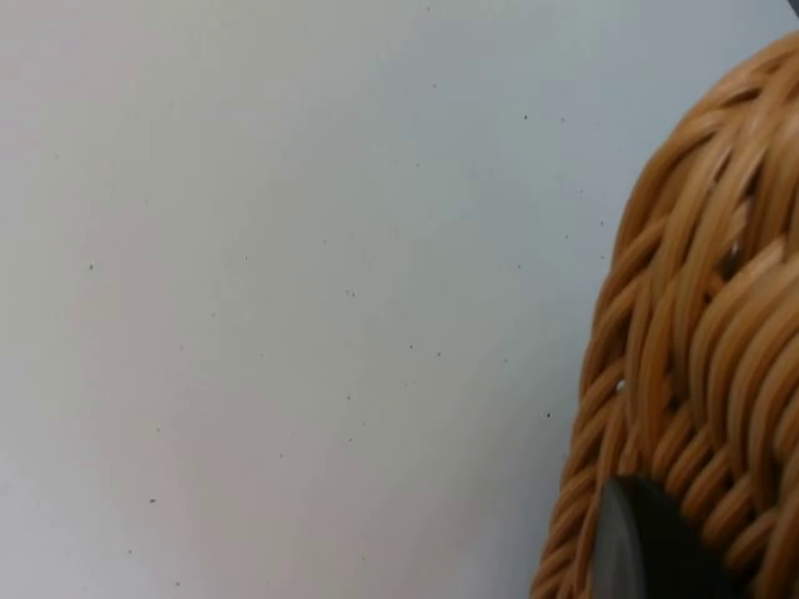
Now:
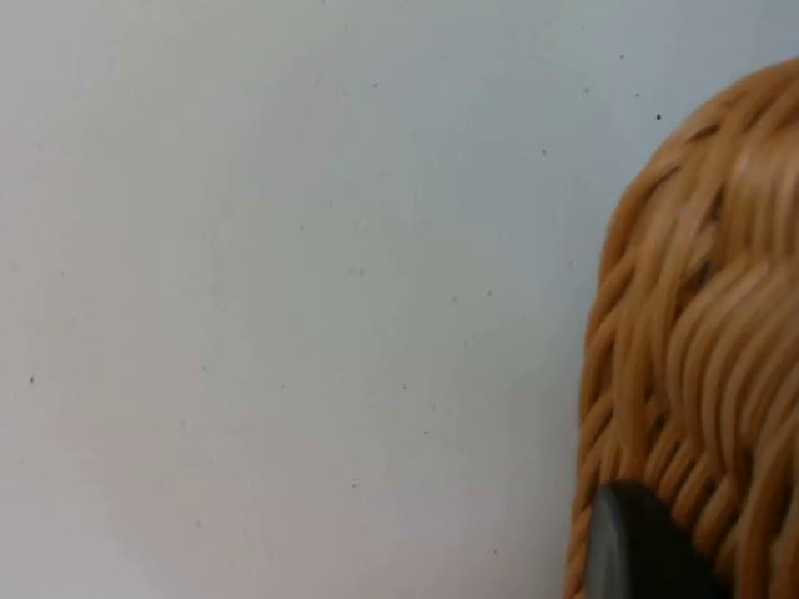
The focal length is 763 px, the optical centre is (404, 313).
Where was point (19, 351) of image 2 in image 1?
[72, 249]
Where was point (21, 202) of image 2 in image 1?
[122, 146]
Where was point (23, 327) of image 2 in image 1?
[83, 233]
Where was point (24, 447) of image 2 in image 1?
[43, 321]
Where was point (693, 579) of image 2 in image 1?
on the gripper
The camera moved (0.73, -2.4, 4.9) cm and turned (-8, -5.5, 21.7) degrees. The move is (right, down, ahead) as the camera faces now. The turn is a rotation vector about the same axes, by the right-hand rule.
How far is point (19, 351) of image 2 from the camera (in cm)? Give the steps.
Match in image 1: (72, 249)
Lens distortion: small
Without the rotation = (72, 249) rotated by (8, 5.5, -21.7) degrees = (132, 258)
Disparity in x = 132 - 19 = 113 px
Pixels from centre = 132 - 404 = -272 px
Depth = (focal length · move right - pixels from centre · move ahead) / disparity = (763 · 0.73 - (-272) · 4.9) / 113 = (556.99 - (-1332.8)) / 113 = 1889.79 / 113 = 16.7 cm
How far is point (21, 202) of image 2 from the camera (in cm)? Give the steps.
Match in image 1: (122, 146)
Lens distortion: small
Without the rotation = (122, 146) rotated by (8, 5.5, -21.7) degrees = (133, 145)
Disparity in x = 133 - 21 = 112 px
Pixels from centre = 133 - 404 = -271 px
Depth = (focal length · move right - pixels from centre · move ahead) / disparity = (763 · 0.73 - (-271) · 4.9) / 112 = (556.99 - (-1327.9)) / 112 = 1884.89 / 112 = 16.8 cm
